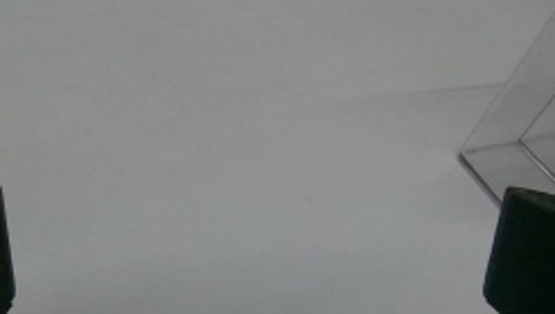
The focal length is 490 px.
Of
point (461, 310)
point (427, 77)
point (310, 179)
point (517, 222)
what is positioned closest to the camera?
point (517, 222)

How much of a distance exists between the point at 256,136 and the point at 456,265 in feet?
0.347

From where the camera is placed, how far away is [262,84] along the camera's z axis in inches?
10.69

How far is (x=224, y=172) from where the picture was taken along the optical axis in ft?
0.722

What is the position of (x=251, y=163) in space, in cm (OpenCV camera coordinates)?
(-1.3, 0.3, 22.8)

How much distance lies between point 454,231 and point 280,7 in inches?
7.30

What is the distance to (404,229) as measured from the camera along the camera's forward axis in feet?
0.722

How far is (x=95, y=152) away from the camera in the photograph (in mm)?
211

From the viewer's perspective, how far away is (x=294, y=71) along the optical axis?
286mm

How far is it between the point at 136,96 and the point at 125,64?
26mm

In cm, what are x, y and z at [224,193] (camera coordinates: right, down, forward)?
(-2.3, 1.6, 21.1)

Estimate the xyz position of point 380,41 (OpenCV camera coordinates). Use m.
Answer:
(0.063, -0.072, 0.326)

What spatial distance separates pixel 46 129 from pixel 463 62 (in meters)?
0.253

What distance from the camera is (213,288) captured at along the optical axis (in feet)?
0.582

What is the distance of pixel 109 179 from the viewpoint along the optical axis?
20.2cm

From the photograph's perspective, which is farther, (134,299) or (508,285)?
(134,299)

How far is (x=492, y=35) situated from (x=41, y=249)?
0.323 metres

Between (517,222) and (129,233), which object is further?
(129,233)

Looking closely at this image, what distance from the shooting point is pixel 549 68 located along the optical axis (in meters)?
0.213

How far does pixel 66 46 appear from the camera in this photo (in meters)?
0.260

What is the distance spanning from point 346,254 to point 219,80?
0.119 metres

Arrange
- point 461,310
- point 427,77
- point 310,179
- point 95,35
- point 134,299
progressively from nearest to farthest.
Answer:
1. point 134,299
2. point 461,310
3. point 310,179
4. point 95,35
5. point 427,77

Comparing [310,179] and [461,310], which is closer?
[461,310]
